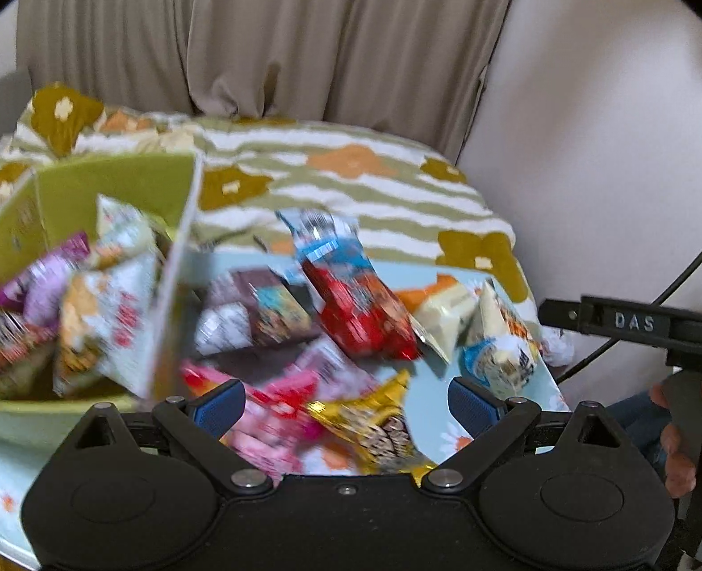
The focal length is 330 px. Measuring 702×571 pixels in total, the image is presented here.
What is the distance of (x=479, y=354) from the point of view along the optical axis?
315mm

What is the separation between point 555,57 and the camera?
0.80 meters

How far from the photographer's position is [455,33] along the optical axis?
3.500 ft

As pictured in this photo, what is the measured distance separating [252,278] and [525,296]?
0.72m

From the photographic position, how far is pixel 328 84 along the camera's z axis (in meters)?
1.24

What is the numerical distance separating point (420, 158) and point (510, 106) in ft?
1.51

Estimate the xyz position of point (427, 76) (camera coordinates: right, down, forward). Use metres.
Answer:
(0.333, -0.920, 1.226)

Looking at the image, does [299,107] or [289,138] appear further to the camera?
[299,107]

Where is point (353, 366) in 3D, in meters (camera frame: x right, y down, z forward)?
(0.002, 0.069, 0.278)

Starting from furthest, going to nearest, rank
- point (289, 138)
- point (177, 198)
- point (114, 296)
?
1. point (289, 138)
2. point (177, 198)
3. point (114, 296)

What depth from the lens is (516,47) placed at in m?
0.98

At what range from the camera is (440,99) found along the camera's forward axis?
4.320 ft

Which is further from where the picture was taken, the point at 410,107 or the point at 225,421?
the point at 410,107

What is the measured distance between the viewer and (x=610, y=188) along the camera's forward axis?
70.0 centimetres

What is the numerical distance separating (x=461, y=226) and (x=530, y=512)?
3.105 feet

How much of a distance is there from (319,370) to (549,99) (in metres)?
1.20

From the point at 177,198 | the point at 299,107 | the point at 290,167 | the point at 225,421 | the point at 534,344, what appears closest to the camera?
the point at 225,421

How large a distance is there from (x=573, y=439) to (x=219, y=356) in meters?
0.25

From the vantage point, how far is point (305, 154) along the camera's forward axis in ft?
3.35

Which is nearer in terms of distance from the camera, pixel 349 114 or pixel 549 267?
pixel 549 267

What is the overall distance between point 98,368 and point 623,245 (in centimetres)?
106.0

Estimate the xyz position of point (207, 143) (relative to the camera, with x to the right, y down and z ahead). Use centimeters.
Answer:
(-47.4, -48.0, 96.6)

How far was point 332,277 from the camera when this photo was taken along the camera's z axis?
31.0cm
